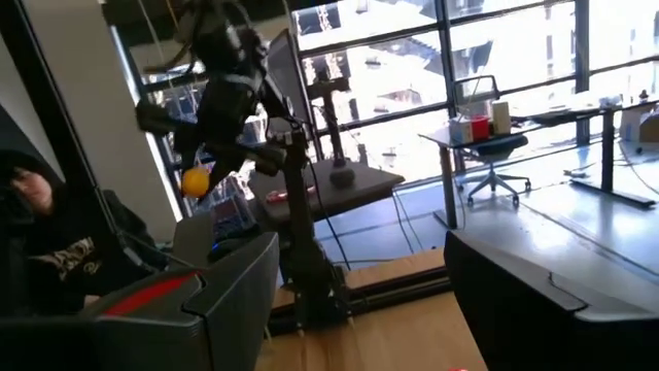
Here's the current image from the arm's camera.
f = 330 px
From the camera's viewpoint, the closer of the surface at 292,275 and the surface at 492,20 is the surface at 292,275.
Of the surface at 145,85 and the surface at 53,31, the more distant from the viewpoint is the surface at 145,85.
In this image, the depth of the surface at 588,176 is roughly 10.2 ft.
Straight-line distance, the surface at 588,176 to the surface at 370,195: 10.0 ft.
The 3D distance between the surface at 145,85 and the surface at 53,31 comes to 2.5 ft.
In camera coordinates, the surface at 370,195 has a depth of 3.5 ft.
As the crow flies, the surface at 492,20 to the surface at 292,275 is 12.4 ft.
